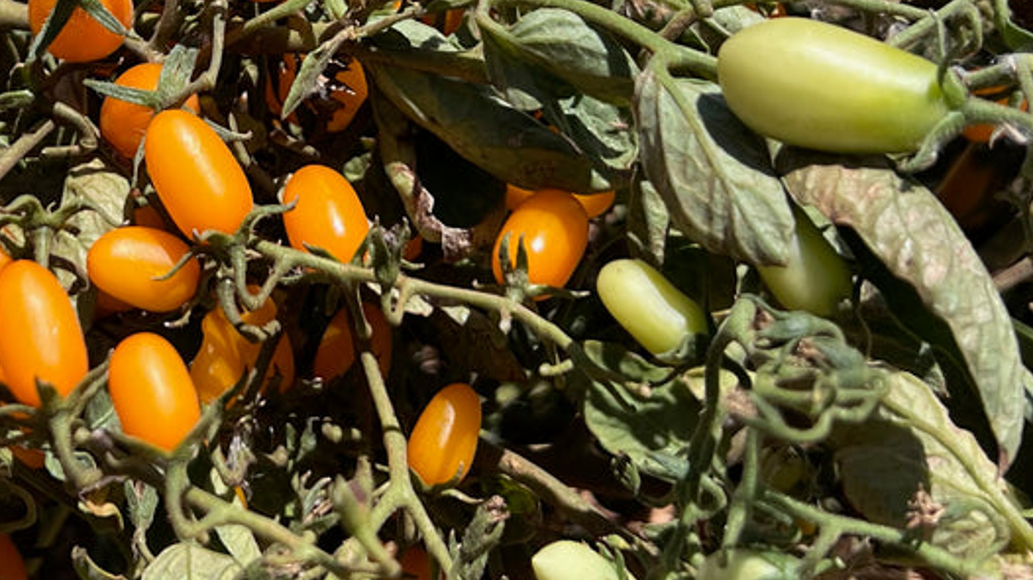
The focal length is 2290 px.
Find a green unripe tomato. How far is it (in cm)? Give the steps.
Location: (833, 89)
Edges: (717, 65), (955, 109)
Size in pixels = sqrt((955 - 717)^2 + (109 - 65)^2) = 242 px
Actual size: about 3.9 cm
Distance = focal length * actual size / size in pixels = 2290 * 3.9 / 242 = 36.9 cm
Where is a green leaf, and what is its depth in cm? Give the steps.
Location: (931, 278)
Edges: (847, 166), (1030, 407)
Size in pixels = sqrt((1030 - 847)^2 + (407 - 166)^2) = 303 px
Actual size: about 5.0 cm
Distance = focal length * actual size / size in pixels = 2290 * 5.0 / 303 = 37.8 cm
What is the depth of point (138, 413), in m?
0.423
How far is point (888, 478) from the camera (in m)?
0.405
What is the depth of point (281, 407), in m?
0.499
